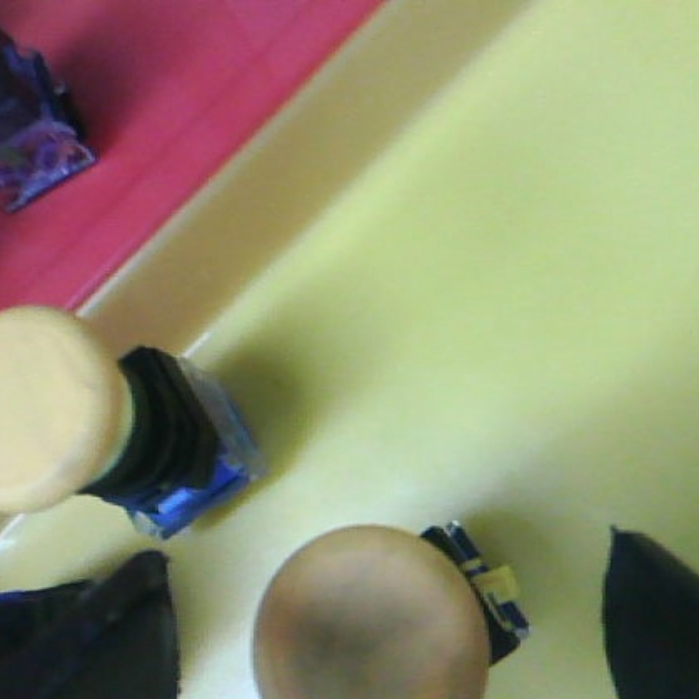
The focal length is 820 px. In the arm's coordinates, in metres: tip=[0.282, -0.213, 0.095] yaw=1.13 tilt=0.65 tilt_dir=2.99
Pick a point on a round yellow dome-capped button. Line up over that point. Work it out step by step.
Round yellow dome-capped button: at (30, 407)
Going straight down, the gripper lands at: (416, 605)
Offset right in the image ~ -0.069 m
Offset up in the image ~ 0.035 m
Image right, in the arm's axes = (cos(yaw), sin(yaw)) = (cos(1.13), sin(1.13)) = (0.427, 0.904)
Image up, in the arm's axes = (-sin(yaw), cos(yaw)) = (-0.904, 0.427)
Move = offset right * image right + offset up * image up = -0.069 * (0.427, 0.904) + 0.035 * (-0.904, 0.427) = (-0.061, -0.047) m
Target = tip + move = (0.282, -0.213) + (-0.061, -0.047) = (0.221, -0.260) m
Length of the move = sqrt((-0.061)**2 + (-0.047)**2) = 0.077 m
Lined up already (within 0.02 m)? 0.077 >= 0.02, so no
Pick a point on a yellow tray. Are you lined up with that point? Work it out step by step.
Yellow tray: at (561, 271)
Going straight down, the gripper lands at: (416, 605)
Offset right in the image ~ 0.026 m
Offset up in the image ~ 0.081 m
Image right, in the arm's axes = (cos(yaw), sin(yaw)) = (cos(1.13), sin(1.13)) = (0.427, 0.904)
Image up, in the arm's axes = (-sin(yaw), cos(yaw)) = (-0.904, 0.427)
Move = offset right * image right + offset up * image up = 0.026 * (0.427, 0.904) + 0.081 * (-0.904, 0.427) = (-0.062, 0.058) m
Target = tip + move = (0.282, -0.213) + (-0.062, 0.058) = (0.220, -0.155) m
Length of the move = sqrt((-0.062)**2 + 0.058**2) = 0.085 m
Lined up (within 0.02 m)? 0.085 >= 0.02, so no
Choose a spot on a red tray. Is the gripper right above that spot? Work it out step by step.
Red tray: at (176, 84)
Going straight down, the gripper lands at: (416, 605)
Offset right in the image ~ -0.082 m
Offset up in the image ~ 0.150 m
Image right, in the arm's axes = (cos(yaw), sin(yaw)) = (cos(1.13), sin(1.13)) = (0.427, 0.904)
Image up, in the arm's axes = (-sin(yaw), cos(yaw)) = (-0.904, 0.427)
Move = offset right * image right + offset up * image up = -0.082 * (0.427, 0.904) + 0.150 * (-0.904, 0.427) = (-0.171, -0.010) m
Target = tip + move = (0.282, -0.213) + (-0.171, -0.010) = (0.111, -0.223) m
Length of the move = sqrt((-0.171)**2 + (-0.010)**2) = 0.171 m
Lined up (within 0.02 m)? 0.171 >= 0.02, so no
